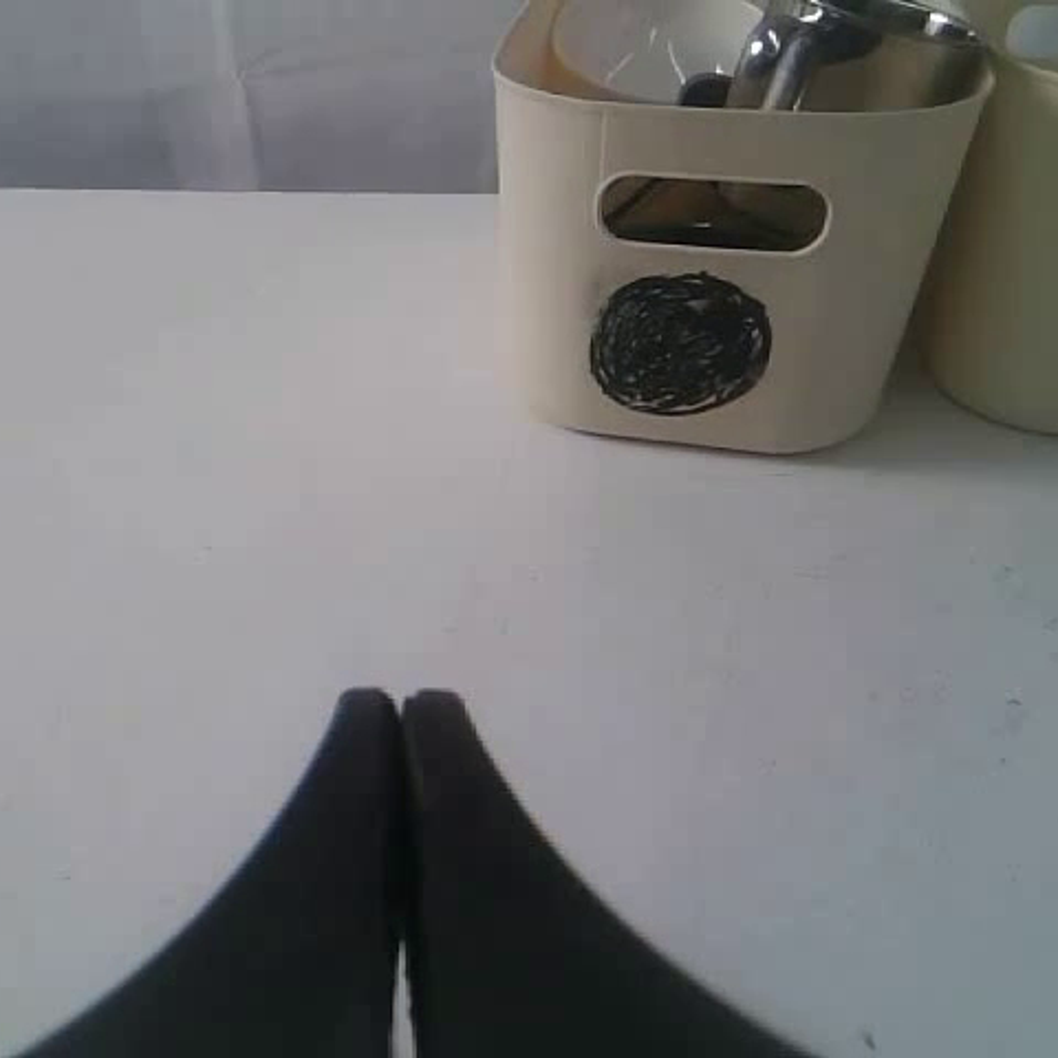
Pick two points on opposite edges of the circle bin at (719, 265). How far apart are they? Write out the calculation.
Physical span ≈ 15.6 cm
Opposite edges: (501, 204), (922, 274)
Apparent span = sqrt((922 - 501)^2 + (274 - 204)^2) = 427 px
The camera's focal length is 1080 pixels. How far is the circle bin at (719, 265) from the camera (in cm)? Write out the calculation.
Distance = focal length * physical span / apparent span = 1080 * 15.6 / 427 = 39.5 cm
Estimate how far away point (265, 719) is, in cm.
34.0
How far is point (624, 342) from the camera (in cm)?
42.3
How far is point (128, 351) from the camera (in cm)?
54.2
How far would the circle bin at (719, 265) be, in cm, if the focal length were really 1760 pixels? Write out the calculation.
Distance = focal length * physical span / apparent span = 1760 * 15.6 / 427 = 64.3 cm
